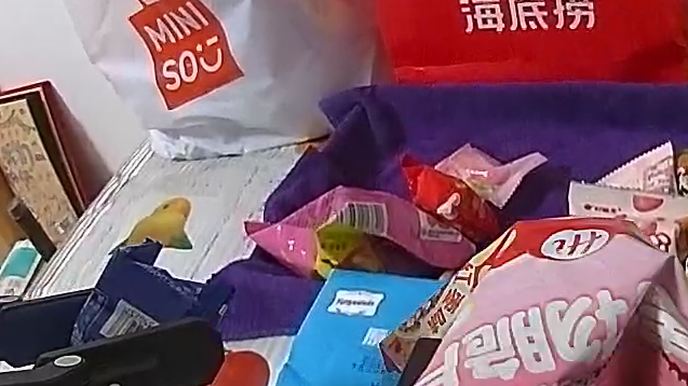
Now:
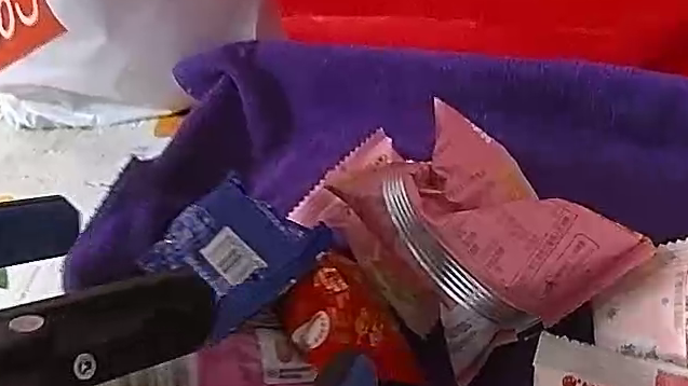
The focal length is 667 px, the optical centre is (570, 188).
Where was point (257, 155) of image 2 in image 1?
[383, 154]
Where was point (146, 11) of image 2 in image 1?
[301, 63]
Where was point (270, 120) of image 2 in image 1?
[388, 133]
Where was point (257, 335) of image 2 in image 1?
[416, 209]
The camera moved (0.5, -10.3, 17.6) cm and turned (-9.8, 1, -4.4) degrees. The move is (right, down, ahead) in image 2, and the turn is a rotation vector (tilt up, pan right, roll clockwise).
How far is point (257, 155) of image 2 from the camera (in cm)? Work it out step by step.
Match in image 1: (383, 154)
Lens distortion: too large to triangulate
Depth ≈ 29.2 cm
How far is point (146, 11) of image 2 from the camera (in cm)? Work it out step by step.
Match in image 1: (301, 63)
Lens distortion: too large to triangulate
Depth ≈ 26.8 cm
